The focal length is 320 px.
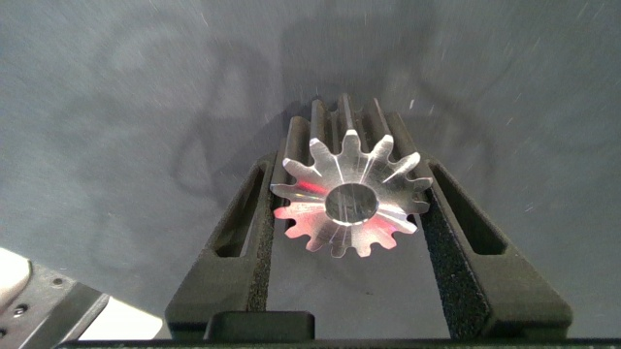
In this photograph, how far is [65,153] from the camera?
14.5 cm

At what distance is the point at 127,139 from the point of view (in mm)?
142

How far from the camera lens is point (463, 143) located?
0.146m

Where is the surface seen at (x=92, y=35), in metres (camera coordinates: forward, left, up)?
(0.117, 0.083, 0.052)

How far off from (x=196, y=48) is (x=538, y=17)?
0.424ft

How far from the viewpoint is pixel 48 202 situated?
0.161 metres

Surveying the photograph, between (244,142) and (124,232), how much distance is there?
93 millimetres

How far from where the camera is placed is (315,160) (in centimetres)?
9.1

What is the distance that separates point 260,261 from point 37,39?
0.403ft

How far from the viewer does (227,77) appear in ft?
0.416

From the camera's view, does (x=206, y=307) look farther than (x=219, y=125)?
No

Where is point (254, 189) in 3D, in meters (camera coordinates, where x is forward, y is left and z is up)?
(0.100, 0.019, -0.005)

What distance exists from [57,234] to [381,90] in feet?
0.621

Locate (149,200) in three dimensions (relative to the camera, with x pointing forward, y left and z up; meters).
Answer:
(0.162, 0.085, -0.013)

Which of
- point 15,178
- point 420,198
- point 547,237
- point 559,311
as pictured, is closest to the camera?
point 559,311

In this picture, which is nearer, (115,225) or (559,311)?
(559,311)

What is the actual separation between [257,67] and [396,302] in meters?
0.179

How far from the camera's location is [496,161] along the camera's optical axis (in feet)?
0.498

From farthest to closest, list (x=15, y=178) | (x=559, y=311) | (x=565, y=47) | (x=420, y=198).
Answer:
(x=15, y=178) → (x=565, y=47) → (x=420, y=198) → (x=559, y=311)

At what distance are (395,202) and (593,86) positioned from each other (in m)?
0.109

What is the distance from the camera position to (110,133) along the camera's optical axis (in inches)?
5.51

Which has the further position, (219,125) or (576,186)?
(576,186)

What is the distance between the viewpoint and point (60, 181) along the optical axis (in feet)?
0.507
